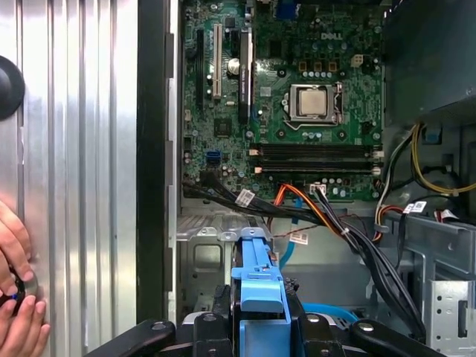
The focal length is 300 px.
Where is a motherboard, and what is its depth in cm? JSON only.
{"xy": [283, 74], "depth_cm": 35.8}
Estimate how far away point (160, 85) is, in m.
0.202
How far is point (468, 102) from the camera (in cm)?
24.7
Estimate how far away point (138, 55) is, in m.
0.201
